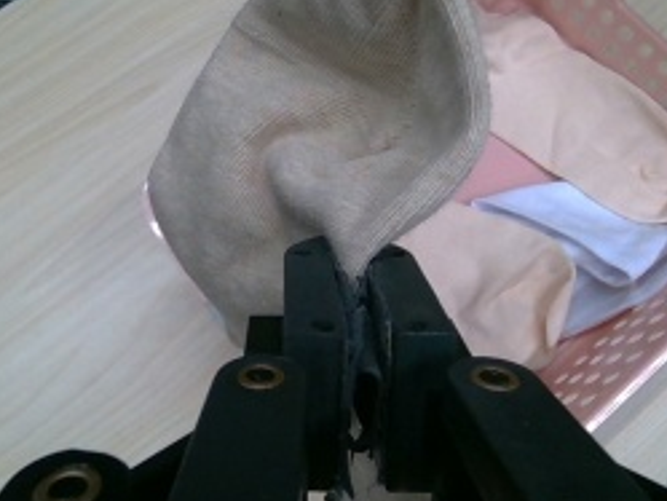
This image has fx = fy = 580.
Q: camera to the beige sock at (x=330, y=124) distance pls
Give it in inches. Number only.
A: 5.5
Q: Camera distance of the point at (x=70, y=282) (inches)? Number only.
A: 13.3
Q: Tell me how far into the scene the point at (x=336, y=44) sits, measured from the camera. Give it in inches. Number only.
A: 5.1
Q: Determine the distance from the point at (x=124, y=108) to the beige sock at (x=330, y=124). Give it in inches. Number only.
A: 10.7
